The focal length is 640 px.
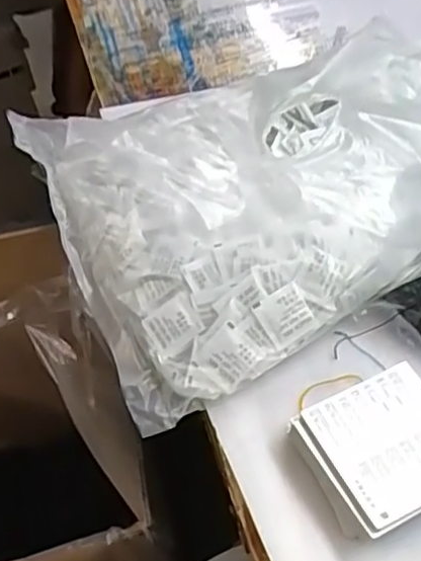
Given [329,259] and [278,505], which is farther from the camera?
[329,259]

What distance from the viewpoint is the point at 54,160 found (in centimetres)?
67.4

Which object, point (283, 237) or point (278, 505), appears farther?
point (283, 237)

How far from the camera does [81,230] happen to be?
61.6 centimetres

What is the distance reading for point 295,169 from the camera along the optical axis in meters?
0.561

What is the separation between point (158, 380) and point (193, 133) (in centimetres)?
28.0

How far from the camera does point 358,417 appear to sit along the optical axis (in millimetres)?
439

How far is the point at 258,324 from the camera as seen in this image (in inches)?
19.55

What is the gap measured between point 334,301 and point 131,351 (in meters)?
0.170

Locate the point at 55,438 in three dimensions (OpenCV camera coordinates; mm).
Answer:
(-286, 297, 1192)

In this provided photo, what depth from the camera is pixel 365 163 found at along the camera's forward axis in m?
0.564

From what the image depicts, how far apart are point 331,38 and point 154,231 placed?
0.532m

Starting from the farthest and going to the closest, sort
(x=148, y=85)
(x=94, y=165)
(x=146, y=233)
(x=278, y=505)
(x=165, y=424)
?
(x=148, y=85) → (x=94, y=165) → (x=146, y=233) → (x=165, y=424) → (x=278, y=505)

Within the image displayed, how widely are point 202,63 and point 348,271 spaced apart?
1.697 feet

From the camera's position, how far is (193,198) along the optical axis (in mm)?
563

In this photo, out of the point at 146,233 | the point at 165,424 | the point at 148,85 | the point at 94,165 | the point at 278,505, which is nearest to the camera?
the point at 278,505

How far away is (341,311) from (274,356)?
0.228 ft

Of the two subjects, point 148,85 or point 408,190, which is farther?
point 148,85

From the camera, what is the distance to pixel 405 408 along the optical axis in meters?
0.440

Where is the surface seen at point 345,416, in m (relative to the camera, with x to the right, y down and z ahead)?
(0.096, 0.097, 0.440)

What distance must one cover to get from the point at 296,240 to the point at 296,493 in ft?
0.650

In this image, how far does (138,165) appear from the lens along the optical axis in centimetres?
60.0

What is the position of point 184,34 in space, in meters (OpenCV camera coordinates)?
(-0.032, -0.345, 0.991)
